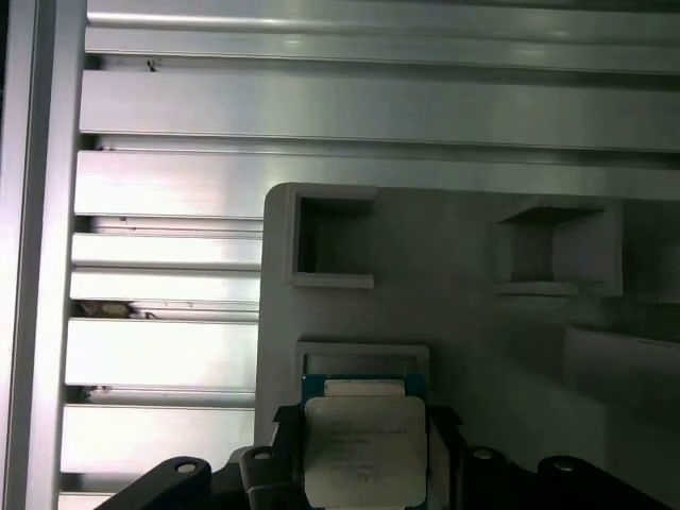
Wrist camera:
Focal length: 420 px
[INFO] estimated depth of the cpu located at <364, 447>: 14.3 cm.
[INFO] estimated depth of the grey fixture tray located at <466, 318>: 19.2 cm.
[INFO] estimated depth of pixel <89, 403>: 19.5 cm.
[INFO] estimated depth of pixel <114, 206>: 19.8 cm.
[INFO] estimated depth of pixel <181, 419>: 19.3 cm.
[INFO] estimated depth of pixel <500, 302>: 19.3 cm.
